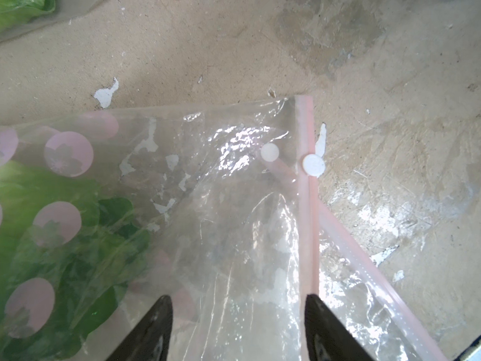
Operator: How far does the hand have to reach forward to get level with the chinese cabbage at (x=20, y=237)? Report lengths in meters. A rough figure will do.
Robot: 0.03 m.
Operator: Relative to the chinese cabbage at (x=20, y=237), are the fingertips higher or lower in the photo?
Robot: In the photo, the fingertips appear lower than the chinese cabbage at (x=20, y=237).
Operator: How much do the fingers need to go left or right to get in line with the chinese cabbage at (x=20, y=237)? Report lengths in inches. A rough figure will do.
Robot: Should be 5 in left.
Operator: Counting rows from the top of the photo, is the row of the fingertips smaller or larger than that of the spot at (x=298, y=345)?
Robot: The row number is smaller for the fingertips.
